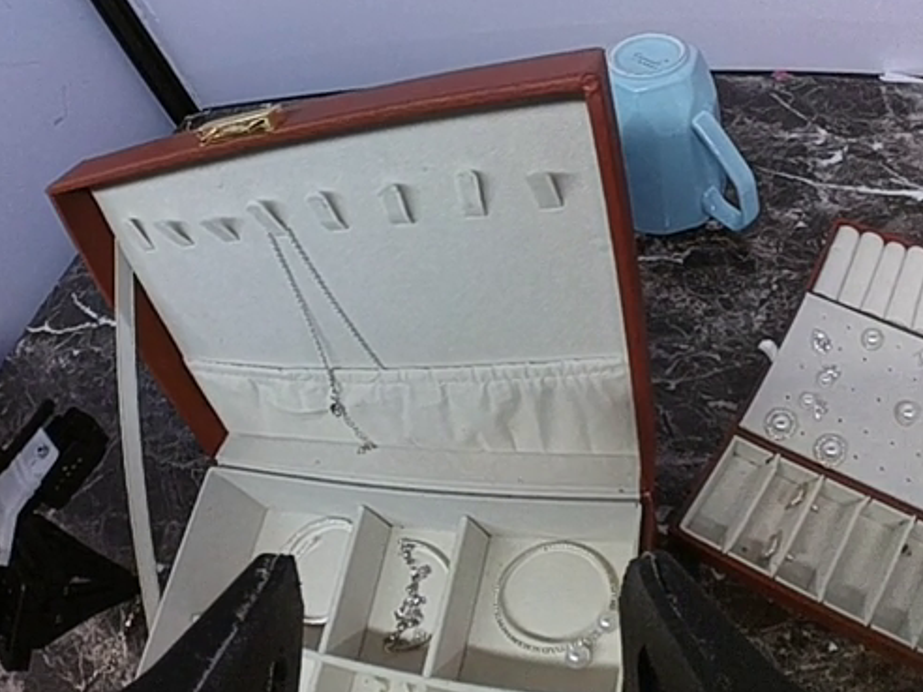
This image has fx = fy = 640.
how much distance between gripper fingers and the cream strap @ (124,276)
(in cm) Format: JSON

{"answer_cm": 24.2}

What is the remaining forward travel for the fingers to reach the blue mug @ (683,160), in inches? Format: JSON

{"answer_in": 11.3}

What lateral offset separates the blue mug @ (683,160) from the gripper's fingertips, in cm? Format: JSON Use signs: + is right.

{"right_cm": 13.0}

